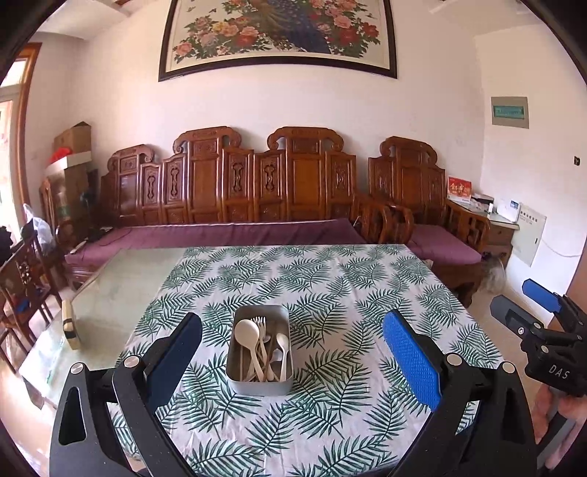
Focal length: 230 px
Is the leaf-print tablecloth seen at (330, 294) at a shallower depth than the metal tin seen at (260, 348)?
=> nope
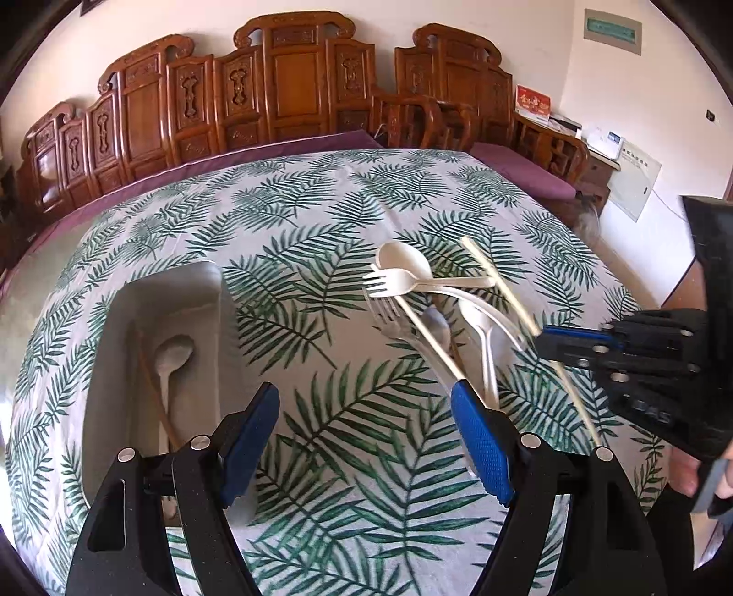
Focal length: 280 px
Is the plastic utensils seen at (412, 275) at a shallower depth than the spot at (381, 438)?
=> nope
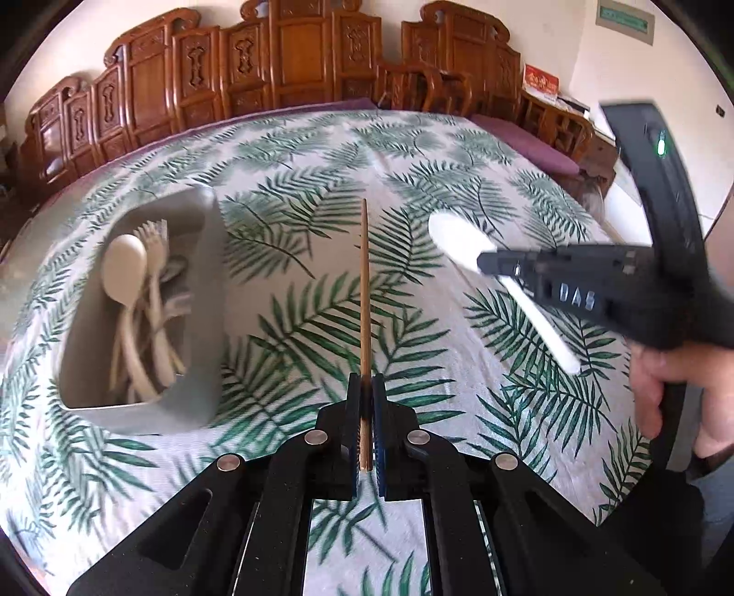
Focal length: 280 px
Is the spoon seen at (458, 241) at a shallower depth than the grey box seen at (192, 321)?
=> nope
